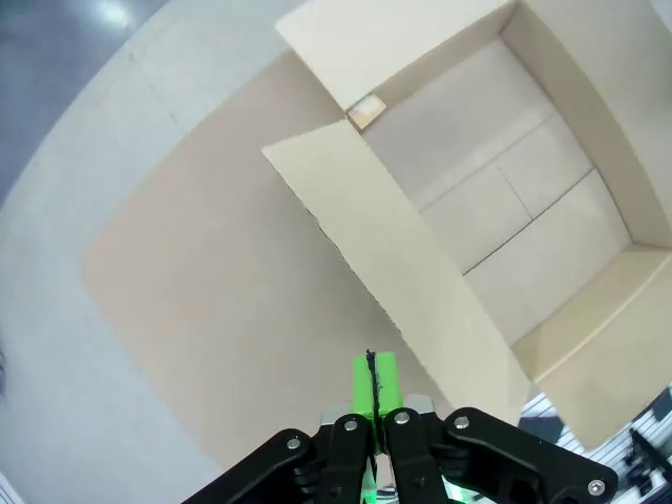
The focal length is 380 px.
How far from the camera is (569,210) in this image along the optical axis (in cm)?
43.0

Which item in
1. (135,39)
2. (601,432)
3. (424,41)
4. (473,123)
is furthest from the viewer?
(135,39)

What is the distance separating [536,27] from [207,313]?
558mm

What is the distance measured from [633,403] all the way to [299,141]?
0.378 metres

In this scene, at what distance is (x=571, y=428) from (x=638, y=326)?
0.456ft

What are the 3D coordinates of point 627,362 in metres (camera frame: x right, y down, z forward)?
(0.295, 0.107, 0.291)

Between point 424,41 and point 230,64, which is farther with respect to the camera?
point 230,64

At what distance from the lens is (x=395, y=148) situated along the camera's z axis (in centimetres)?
44.9

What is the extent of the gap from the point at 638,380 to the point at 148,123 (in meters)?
0.682

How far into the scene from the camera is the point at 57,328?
0.593 metres

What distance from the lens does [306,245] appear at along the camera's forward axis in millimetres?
479

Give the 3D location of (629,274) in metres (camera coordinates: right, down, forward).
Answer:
(0.378, 0.023, 0.383)

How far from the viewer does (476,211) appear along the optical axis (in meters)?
0.447

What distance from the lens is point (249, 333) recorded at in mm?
504

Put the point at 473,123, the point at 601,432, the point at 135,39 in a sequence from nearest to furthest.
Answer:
the point at 601,432 < the point at 473,123 < the point at 135,39

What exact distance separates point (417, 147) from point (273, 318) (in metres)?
0.287

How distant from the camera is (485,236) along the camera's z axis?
0.450 m

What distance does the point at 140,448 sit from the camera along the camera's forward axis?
1.947 ft

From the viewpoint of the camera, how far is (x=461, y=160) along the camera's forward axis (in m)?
0.441

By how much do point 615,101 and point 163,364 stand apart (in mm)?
695

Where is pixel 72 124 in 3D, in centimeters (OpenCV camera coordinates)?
(-45.5, -23.0, 52.7)

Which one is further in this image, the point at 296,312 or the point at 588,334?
the point at 296,312

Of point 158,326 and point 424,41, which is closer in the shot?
point 424,41
